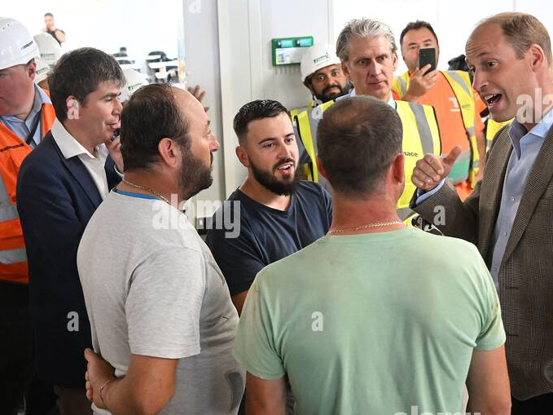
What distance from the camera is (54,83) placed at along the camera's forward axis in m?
2.72

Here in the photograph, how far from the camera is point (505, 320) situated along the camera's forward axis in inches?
93.9

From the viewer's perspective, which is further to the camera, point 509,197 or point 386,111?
point 509,197

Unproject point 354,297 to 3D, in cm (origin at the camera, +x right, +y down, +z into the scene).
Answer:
(15, 17, 168)

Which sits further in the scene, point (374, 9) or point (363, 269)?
point (374, 9)

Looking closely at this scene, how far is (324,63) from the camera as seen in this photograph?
3892 mm

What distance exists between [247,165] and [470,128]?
1.85 metres

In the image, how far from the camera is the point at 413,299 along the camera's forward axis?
66.1 inches

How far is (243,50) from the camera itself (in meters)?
3.92

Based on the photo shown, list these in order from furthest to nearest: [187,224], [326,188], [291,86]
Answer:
[291,86]
[326,188]
[187,224]

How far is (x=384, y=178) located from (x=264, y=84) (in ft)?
7.45

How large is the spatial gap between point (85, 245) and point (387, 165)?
2.48ft

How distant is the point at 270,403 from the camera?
5.91 feet

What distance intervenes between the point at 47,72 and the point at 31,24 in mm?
10187

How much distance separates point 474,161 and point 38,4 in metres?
11.8

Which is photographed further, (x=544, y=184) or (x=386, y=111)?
(x=544, y=184)

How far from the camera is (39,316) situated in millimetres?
2611

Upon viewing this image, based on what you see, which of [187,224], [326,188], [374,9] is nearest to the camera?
[187,224]

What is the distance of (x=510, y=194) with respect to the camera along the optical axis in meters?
2.49

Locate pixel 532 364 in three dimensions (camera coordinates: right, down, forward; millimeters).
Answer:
(681, 422, 2349)

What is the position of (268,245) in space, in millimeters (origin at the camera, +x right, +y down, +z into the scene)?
(-25, 113, 2573)

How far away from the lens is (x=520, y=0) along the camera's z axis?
9214mm

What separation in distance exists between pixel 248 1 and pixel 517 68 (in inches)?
69.2
